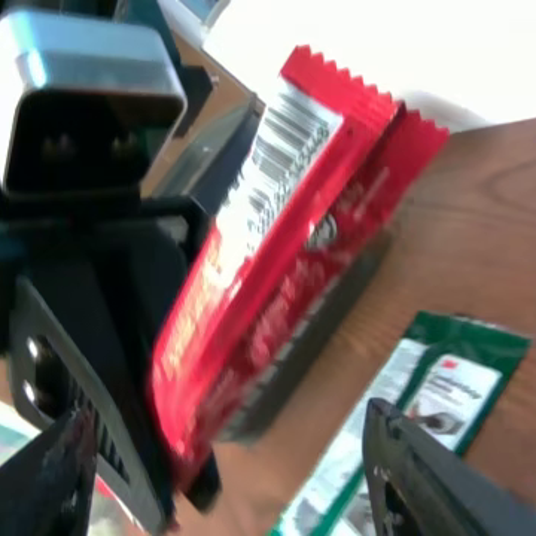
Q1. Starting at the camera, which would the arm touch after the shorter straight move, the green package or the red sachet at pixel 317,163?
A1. the red sachet

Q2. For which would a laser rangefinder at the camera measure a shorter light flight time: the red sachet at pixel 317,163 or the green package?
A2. the red sachet

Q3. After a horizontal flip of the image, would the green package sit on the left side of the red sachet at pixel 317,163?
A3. yes

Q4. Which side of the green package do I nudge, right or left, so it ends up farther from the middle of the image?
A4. left

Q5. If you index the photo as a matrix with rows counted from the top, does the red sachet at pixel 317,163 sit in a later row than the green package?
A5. no

